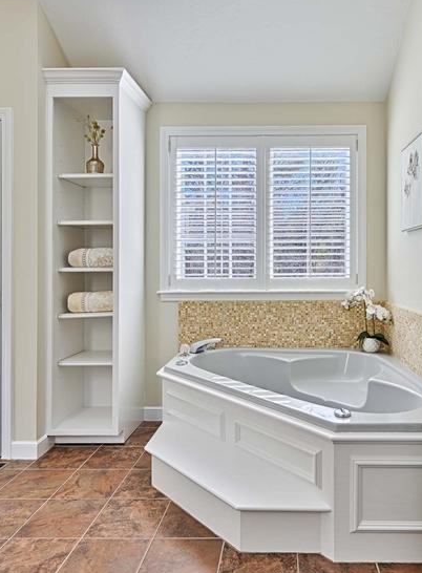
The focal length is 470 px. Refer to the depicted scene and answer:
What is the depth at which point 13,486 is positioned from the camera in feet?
8.82

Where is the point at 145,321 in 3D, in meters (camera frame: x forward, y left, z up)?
(3.61, 0.48, -0.26)

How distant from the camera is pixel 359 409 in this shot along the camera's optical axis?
9.31 ft

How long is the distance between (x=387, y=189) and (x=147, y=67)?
74.6 inches

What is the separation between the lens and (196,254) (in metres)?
3.57

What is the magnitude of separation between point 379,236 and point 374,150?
634 mm

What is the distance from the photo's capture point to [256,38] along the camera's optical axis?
2.95m

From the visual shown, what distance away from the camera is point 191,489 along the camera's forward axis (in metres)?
2.26

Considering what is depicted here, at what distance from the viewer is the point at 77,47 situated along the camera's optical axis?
3146 millimetres

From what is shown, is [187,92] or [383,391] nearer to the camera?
[383,391]

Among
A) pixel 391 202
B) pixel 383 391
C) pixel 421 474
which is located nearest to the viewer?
pixel 421 474

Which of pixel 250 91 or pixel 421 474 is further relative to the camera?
pixel 250 91

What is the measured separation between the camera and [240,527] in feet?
6.47

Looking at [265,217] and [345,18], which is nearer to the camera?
[345,18]

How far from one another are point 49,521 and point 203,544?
0.75 metres

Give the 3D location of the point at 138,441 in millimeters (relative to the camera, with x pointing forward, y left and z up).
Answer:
(3259, 477, -1020)

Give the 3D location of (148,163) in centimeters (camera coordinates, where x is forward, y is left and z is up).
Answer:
(356, 47, 93)

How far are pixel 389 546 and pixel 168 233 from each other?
2432 millimetres

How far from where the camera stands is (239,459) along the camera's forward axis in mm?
2242

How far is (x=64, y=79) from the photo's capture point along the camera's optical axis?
9.83 feet

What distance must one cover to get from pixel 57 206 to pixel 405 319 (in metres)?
2.33

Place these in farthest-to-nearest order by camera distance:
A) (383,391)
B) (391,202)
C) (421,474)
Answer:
(391,202) > (383,391) > (421,474)

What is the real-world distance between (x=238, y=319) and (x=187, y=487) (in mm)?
1417
